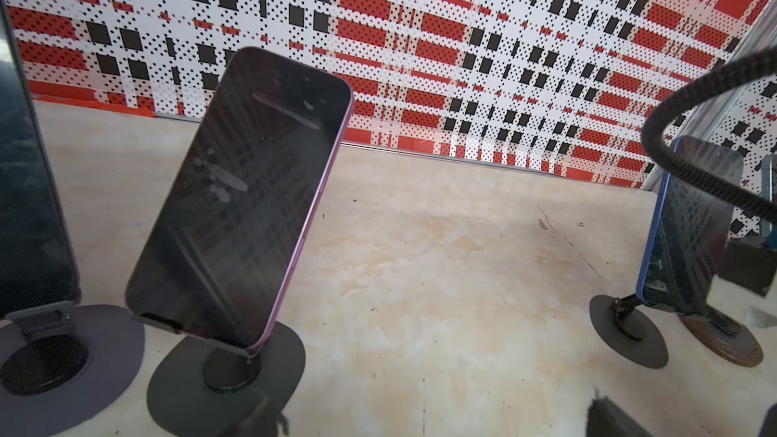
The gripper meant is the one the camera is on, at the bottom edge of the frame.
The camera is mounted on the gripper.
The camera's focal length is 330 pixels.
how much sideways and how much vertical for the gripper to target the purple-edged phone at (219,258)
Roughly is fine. That's 0.11 meters to the left and 0.00 meters up.
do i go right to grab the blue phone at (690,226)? Yes
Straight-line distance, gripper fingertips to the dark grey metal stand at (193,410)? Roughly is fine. It measures 0.18 meters.
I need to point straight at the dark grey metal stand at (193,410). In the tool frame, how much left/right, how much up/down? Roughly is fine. The sideways and vertical offset from the gripper's axis to the dark grey metal stand at (193,410) is 0.14 meters to the left and 0.08 meters down.
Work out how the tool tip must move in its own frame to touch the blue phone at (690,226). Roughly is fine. Using the gripper's own axes, the move from the fingertips to the blue phone at (690,226) is 0.24 meters to the right, 0.04 meters down and 0.20 meters forward.
